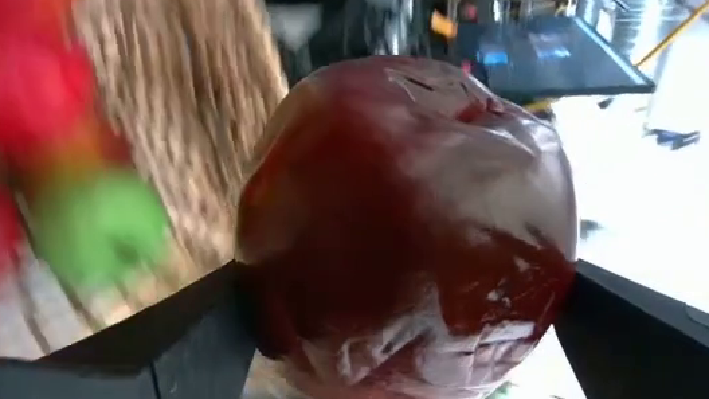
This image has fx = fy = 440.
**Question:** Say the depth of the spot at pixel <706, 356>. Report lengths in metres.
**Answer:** 0.059 metres

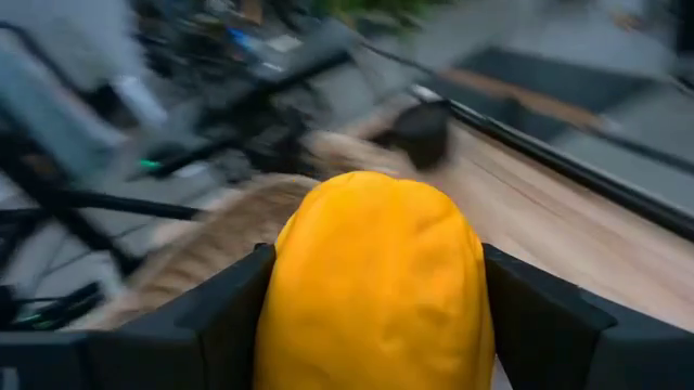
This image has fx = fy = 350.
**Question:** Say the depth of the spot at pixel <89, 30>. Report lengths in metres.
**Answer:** 3.696 metres

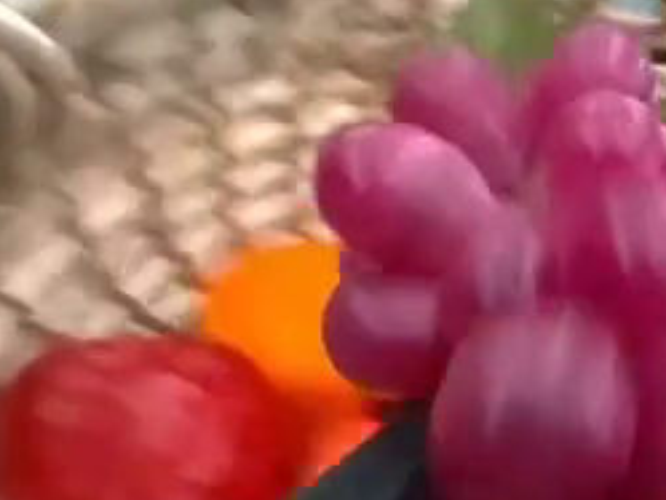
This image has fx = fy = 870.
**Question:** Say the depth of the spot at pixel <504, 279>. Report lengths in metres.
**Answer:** 0.087 metres

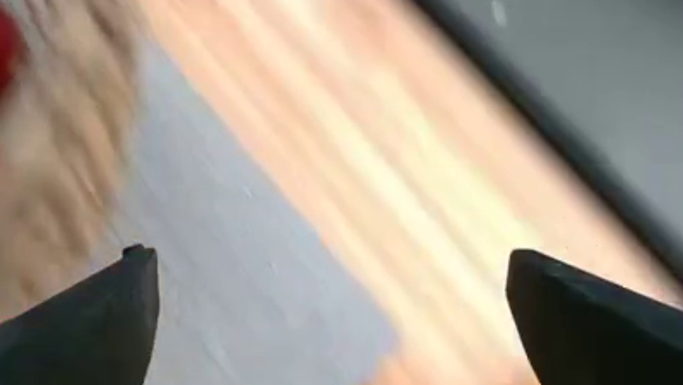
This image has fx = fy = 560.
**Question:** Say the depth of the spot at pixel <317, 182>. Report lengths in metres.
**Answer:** 0.386 metres

